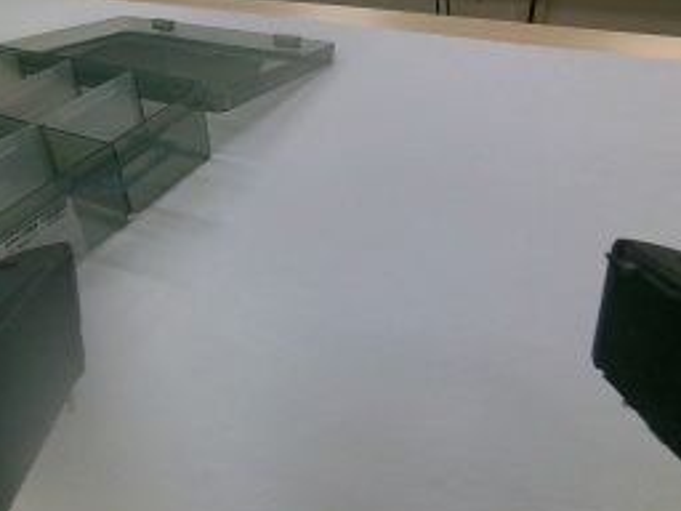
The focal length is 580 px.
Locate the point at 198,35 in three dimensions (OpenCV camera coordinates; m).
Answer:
(-0.112, -0.173, 0.439)

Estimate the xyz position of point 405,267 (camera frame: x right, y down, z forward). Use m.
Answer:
(0.025, 0.004, 0.231)

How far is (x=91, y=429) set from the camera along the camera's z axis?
0.576 ft

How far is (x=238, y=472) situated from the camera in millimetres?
165

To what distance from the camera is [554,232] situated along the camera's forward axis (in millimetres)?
245

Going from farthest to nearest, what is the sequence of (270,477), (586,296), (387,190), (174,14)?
(174,14) > (387,190) > (586,296) > (270,477)

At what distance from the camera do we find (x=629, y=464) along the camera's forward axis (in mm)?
168

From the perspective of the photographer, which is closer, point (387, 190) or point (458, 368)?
point (458, 368)

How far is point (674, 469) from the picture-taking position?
0.547 ft

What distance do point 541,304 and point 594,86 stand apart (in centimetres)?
19.3

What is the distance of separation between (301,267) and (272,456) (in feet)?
0.271

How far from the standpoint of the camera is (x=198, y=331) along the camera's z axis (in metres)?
0.206

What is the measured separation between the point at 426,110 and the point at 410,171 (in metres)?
0.067

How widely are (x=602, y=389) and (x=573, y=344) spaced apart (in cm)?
1.9

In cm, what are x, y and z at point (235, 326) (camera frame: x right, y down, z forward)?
(-3.8, 2.5, 20.8)

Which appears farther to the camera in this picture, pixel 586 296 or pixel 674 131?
pixel 674 131

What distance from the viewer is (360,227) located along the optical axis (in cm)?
25.1

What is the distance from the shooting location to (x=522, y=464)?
0.168 metres

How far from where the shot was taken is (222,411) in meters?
0.181

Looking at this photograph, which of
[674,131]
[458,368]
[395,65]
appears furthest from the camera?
[395,65]

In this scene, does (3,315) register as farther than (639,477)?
No

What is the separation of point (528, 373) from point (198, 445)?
105 mm

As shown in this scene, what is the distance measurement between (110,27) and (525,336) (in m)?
0.431
